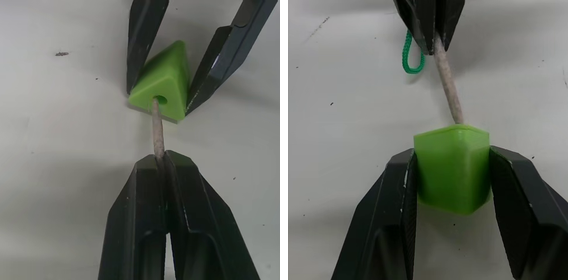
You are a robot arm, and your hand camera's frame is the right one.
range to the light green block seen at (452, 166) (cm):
8.1
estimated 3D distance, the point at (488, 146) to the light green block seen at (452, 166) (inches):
0.8
